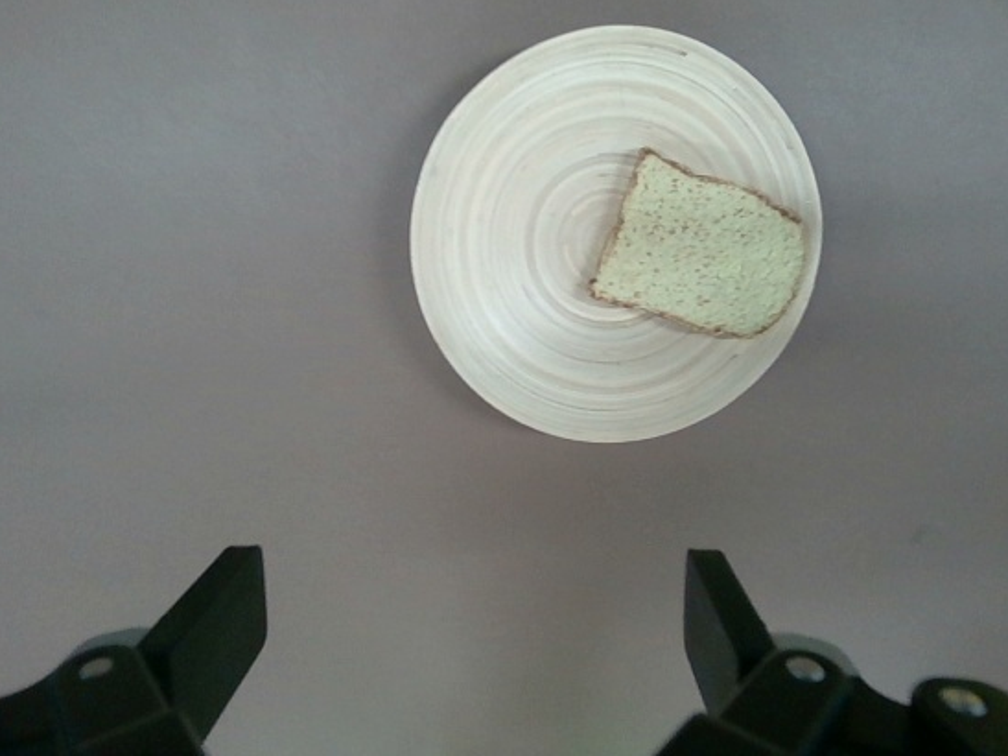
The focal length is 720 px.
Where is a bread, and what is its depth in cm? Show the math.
Pixel: (699, 251)
Edges: (618, 223), (797, 292)
Size in pixels = sqrt((797 - 618)^2 + (292 - 223)^2) = 192 px
Real size: about 14.1 cm
Distance = focal length * real size / size in pixels = 720 * 14.1 / 192 = 52.9 cm
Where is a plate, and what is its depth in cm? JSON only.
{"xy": [515, 240], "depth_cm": 54.4}
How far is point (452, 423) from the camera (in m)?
0.583
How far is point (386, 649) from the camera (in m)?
0.619
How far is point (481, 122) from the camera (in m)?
0.502
